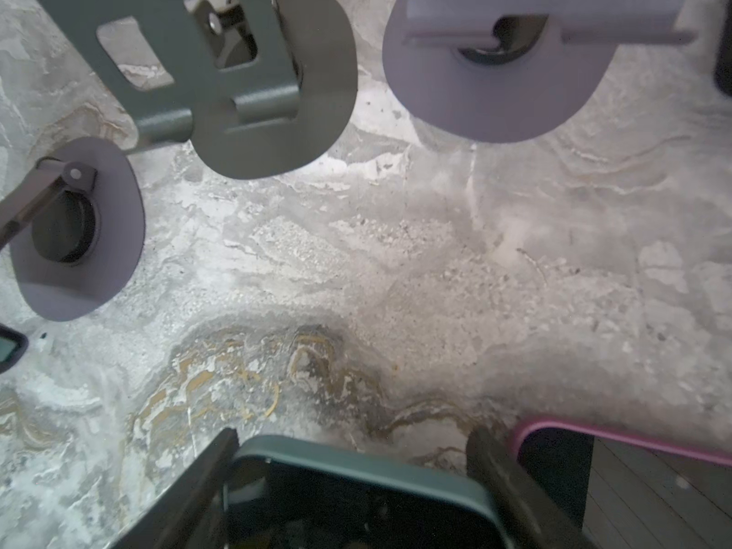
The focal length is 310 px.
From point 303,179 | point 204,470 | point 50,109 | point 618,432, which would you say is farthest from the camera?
point 50,109

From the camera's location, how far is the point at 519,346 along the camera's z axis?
0.362ft

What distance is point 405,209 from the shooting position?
0.398 feet

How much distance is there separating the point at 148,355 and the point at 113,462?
0.048 metres

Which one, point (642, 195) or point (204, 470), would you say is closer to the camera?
point (204, 470)

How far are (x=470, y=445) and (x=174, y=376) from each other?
12.3 cm

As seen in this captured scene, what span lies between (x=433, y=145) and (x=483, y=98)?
0.024m

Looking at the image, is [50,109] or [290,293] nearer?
[290,293]

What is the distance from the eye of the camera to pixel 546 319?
110mm

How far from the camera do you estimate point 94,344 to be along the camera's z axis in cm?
14.3

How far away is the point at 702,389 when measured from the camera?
0.330ft

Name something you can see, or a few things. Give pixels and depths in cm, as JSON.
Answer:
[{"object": "pink-edged phone", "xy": [646, 451], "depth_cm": 9.5}]

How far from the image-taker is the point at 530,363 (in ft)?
0.358

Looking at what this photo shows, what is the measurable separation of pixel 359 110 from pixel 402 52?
2.8cm

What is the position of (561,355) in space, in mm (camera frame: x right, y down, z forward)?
(67, 26, 108)

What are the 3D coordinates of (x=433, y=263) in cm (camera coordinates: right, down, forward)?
(2.5, -0.4, 11.8)

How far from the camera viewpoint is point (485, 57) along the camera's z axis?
0.384ft

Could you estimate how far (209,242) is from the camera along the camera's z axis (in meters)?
0.136
